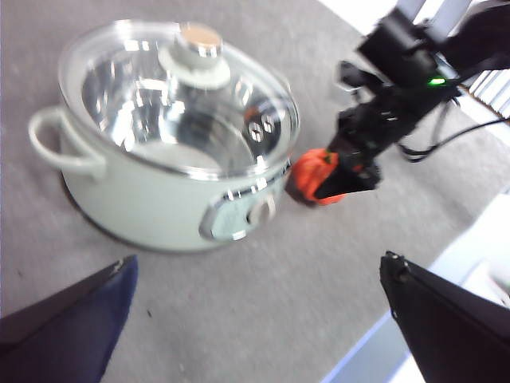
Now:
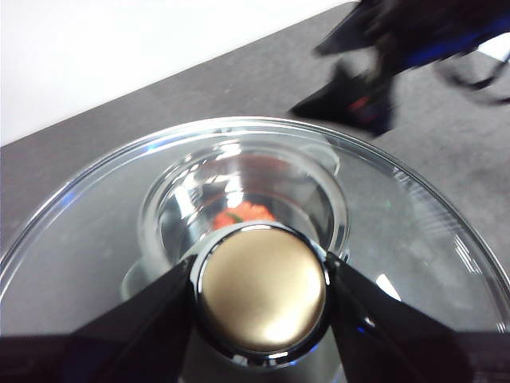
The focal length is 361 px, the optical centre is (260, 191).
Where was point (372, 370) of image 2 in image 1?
on the gripper
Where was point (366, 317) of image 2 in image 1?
on the gripper
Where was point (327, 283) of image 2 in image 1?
moved
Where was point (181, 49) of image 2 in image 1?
out of view
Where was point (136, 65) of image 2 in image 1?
out of view
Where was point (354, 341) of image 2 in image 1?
on the gripper
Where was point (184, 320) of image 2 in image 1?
on the gripper
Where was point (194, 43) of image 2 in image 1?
out of view
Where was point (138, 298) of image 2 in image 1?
on the gripper
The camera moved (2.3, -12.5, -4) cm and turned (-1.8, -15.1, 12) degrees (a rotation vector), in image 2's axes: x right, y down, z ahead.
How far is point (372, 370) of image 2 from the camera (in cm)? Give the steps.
In image 1: it moves with the camera, so can't triangulate
Depth by eye ~ 9.3 cm
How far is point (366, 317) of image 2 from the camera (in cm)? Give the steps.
In image 1: it moves with the camera, so can't triangulate
Depth by eye ~ 9.4 cm
